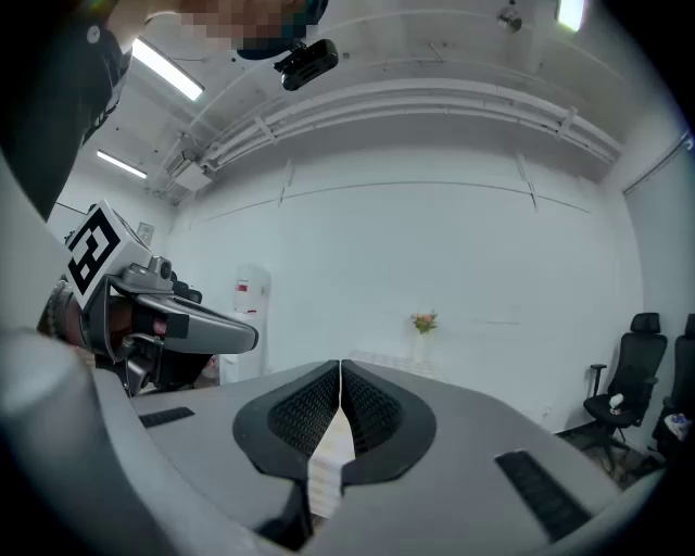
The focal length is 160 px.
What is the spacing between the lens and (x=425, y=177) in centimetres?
112.7

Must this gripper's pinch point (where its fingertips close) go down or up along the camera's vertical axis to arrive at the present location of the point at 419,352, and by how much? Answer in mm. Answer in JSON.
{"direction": "down", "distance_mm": 426}

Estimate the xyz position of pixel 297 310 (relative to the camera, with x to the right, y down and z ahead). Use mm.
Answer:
(-411, 277, 1326)

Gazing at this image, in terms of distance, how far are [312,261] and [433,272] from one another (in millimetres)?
938

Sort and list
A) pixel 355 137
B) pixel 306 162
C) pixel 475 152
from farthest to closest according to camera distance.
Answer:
1. pixel 306 162
2. pixel 355 137
3. pixel 475 152

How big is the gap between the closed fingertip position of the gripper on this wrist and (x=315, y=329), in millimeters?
1216

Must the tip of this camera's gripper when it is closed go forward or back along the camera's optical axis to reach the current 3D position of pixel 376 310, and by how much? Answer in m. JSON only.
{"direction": "forward", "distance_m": 1.008}

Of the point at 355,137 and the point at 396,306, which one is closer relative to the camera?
the point at 396,306

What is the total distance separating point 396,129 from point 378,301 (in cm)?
169.9

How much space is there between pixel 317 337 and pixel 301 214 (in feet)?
3.662

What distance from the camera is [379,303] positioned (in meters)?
1.114

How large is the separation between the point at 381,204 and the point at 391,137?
82.3 cm

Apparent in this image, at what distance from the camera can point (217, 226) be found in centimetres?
201.4

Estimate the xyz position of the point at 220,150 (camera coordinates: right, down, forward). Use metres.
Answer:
(-1.604, -1.628, 1.474)

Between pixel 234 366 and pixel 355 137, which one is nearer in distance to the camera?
pixel 234 366

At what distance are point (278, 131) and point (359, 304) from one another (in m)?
1.878

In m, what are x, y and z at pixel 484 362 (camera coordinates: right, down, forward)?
(0.909, 0.559, 0.808)

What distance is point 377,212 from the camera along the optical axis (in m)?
1.220

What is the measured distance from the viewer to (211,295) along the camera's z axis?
1828 mm

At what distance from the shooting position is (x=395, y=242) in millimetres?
1138

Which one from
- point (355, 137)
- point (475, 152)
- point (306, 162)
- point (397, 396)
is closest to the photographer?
point (397, 396)

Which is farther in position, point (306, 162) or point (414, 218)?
point (306, 162)

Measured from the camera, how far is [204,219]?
223.3cm

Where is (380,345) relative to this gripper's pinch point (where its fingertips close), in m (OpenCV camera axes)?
(0.246, 0.422, 0.959)

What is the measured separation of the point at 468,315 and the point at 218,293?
2.554m

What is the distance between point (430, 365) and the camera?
2.886ft

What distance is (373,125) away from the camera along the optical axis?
4.575 ft
